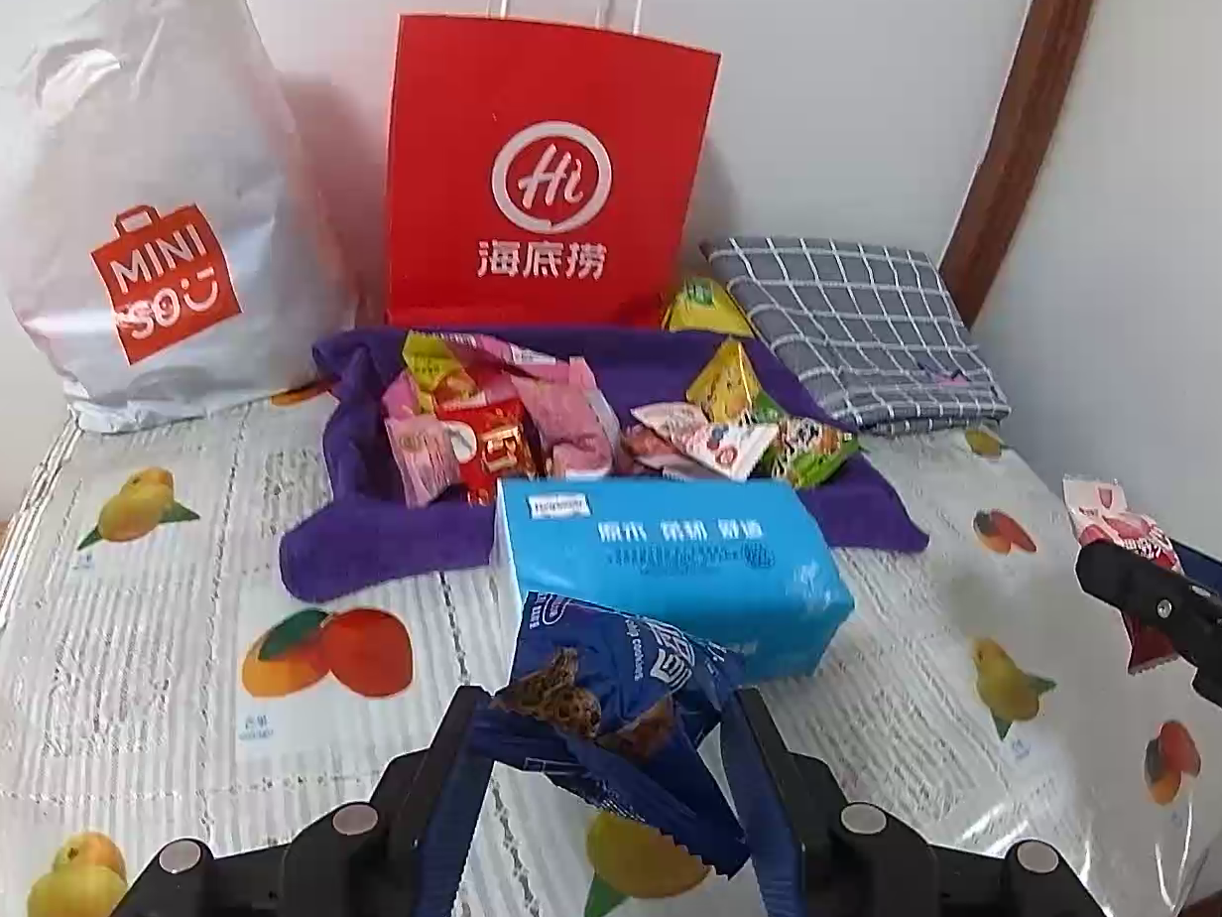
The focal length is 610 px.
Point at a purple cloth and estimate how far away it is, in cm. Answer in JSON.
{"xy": [366, 537], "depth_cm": 27.5}
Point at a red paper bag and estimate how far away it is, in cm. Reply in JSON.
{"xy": [543, 157], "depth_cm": 35.2}
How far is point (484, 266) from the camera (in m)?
0.405
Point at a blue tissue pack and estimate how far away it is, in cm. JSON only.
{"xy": [735, 564], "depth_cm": 26.0}
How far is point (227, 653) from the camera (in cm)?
24.6
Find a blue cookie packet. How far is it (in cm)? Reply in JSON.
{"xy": [608, 708], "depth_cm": 11.2}
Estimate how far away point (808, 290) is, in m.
0.543
